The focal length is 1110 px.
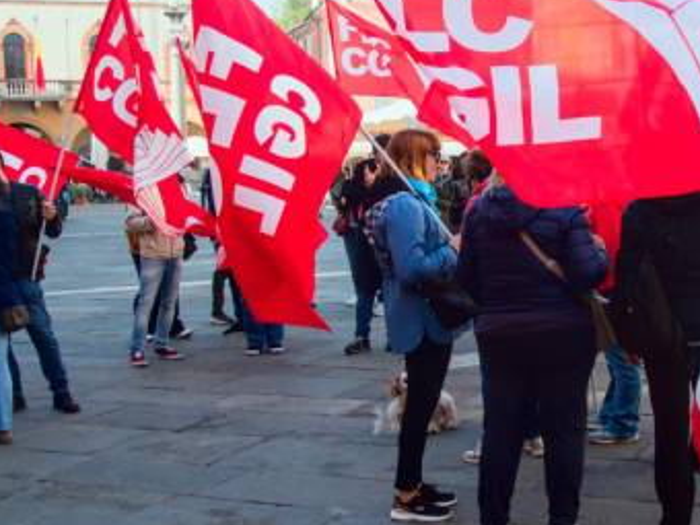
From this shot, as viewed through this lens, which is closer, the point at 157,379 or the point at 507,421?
the point at 507,421

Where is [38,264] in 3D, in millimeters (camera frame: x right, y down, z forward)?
(-2103, 17, 7991)

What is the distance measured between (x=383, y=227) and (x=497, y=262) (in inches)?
26.2

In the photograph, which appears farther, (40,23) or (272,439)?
(40,23)

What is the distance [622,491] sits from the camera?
5183 mm

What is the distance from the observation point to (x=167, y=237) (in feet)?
30.3

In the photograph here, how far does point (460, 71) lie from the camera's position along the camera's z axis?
406 centimetres

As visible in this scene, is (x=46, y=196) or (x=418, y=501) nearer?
(x=418, y=501)

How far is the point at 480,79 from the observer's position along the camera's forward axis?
3997 millimetres

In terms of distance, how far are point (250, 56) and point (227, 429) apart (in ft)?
8.82

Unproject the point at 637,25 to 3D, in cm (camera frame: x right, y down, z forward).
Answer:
(98, -82, 375)

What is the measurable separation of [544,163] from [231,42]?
193 cm

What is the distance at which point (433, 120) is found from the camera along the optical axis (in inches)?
165

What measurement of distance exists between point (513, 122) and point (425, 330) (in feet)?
4.10

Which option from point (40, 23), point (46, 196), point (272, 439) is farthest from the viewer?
point (40, 23)

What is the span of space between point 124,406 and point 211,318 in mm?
4206

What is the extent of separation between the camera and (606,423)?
20.1ft

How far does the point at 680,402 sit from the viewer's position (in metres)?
4.25

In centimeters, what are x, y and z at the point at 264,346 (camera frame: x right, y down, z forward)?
(-72, 72, 973)

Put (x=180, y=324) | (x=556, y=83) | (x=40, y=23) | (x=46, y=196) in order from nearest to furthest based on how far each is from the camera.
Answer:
(x=556, y=83) → (x=46, y=196) → (x=180, y=324) → (x=40, y=23)

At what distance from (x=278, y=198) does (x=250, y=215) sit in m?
0.15

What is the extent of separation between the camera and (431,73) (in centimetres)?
419

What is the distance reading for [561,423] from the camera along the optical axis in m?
4.32
